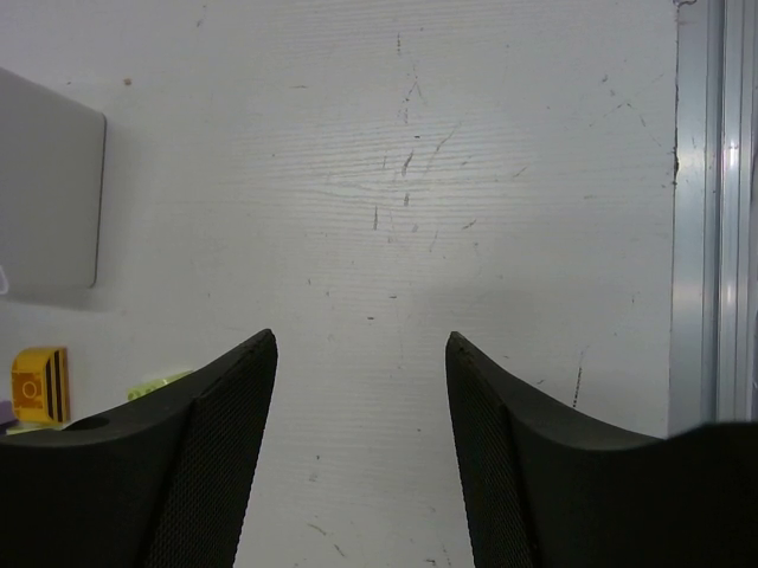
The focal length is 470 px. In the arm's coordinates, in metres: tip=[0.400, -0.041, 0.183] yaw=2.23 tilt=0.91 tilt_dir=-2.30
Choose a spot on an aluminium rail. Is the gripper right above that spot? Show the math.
Aluminium rail: at (712, 212)
Spot straight below the gripper: (425, 315)
Error right in the image: about 0.173 m
Error up in the image: about 0.067 m
Image right, in the arm's axes = (cos(yaw), sin(yaw)) = (cos(2.23), sin(2.23)) = (-0.612, 0.790)
Image up, in the arm's axes = (-sin(yaw), cos(yaw)) = (-0.790, -0.612)
Move = error right * image right + error up * image up = 0.173 * (-0.612, 0.790) + 0.067 * (-0.790, -0.612) = (-0.159, 0.096) m
Goal = tip + move = (0.400, -0.041) + (-0.159, 0.096) = (0.241, 0.055) m
Length of the move = sqrt((-0.159)^2 + 0.096^2) = 0.186 m
Lined up (within 0.02 m)? 0.186 >= 0.02, so no
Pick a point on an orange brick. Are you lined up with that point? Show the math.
Orange brick: at (40, 385)
Spot straight below the gripper: (425, 315)
Error right in the image: about -0.302 m
Error up in the image: about -0.062 m
Image right, in the arm's axes = (cos(yaw), sin(yaw)) = (cos(2.23), sin(2.23)) = (-0.612, 0.790)
Image up, in the arm's axes = (-sin(yaw), cos(yaw)) = (-0.790, -0.612)
Move = error right * image right + error up * image up = -0.302 * (-0.612, 0.790) + (-0.062) * (-0.790, -0.612) = (0.234, -0.201) m
Goal = tip + move = (0.400, -0.041) + (0.234, -0.201) = (0.634, -0.242) m
Length of the move = sqrt(0.234^2 + (-0.201)^2) = 0.308 m
Lined up (within 0.02 m)? 0.308 >= 0.02, so no
